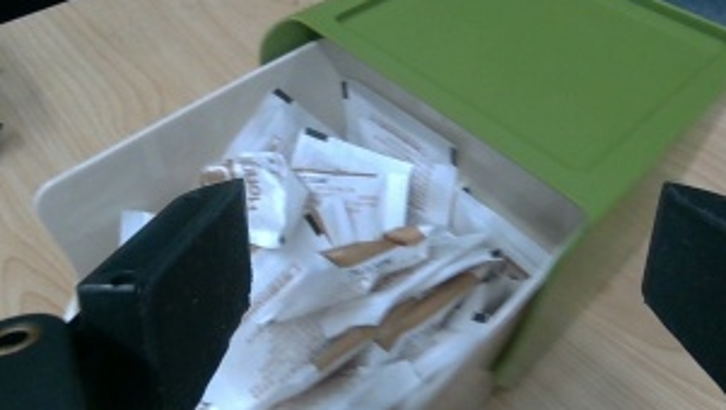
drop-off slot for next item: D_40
From the camera's viewpoint, is the white box at pixel 90,182 closer in than the point at 124,408? No
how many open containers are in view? One.
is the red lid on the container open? It's open, but the lid is green.
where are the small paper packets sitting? They're inside the open container on the wooden table.
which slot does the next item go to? D_40
quick check: the point at 616,254 or the point at 203,297 closer to cam? The point at 203,297
